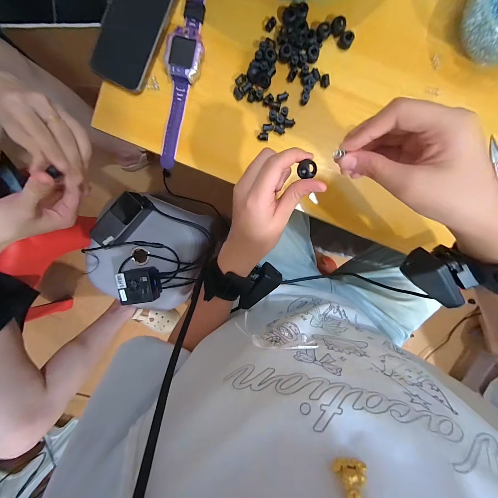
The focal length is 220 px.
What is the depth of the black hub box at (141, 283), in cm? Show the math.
Opposite edges: (117, 289), (161, 283)
Physical span ≈ 10.3 cm
Span in the image = √((161 − 117)² + (289 − 283)²) = 44 px
Distance from the camera = focal length × physical span ÷ span in the image = 220 × 10.3 ÷ 44 = 51.5 cm
